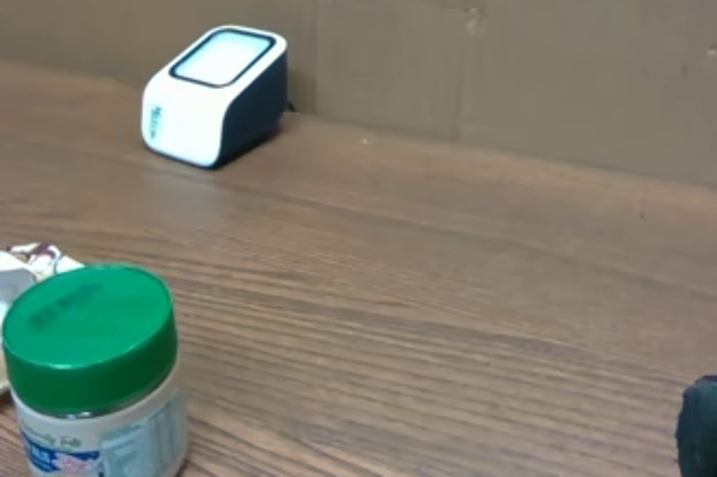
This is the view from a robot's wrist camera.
A stop to keep the green-lidded jar from being shoved away by the gripper should go on which side of the green-lidded jar, left or right, in the camera's view?
Answer: left
To slide the green-lidded jar away from the centre of the photo, which side of it should I push, left or right?
Answer: right
